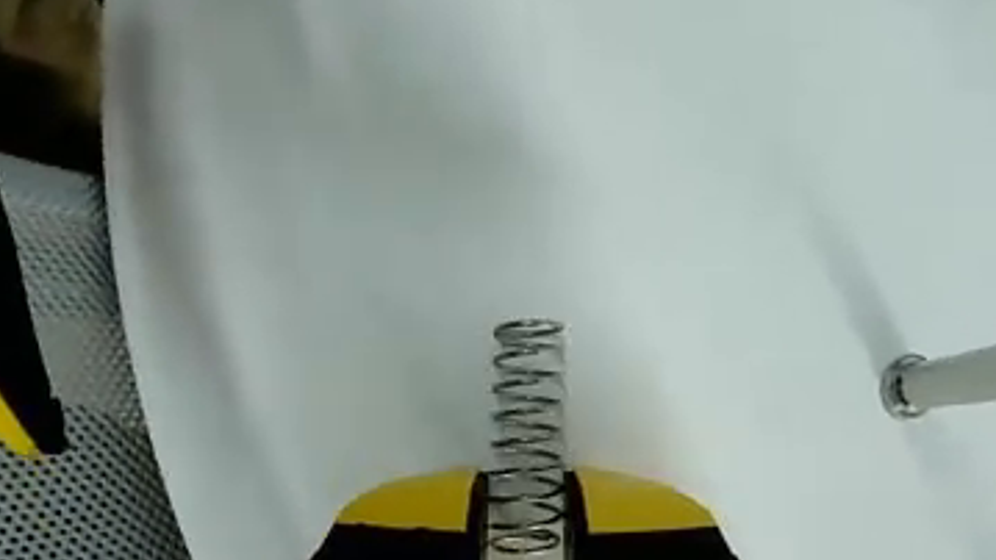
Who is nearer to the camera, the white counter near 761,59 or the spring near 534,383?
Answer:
Going with the spring.
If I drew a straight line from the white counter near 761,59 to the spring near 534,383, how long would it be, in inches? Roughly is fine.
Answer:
Around 4in.
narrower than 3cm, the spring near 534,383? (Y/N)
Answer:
Y
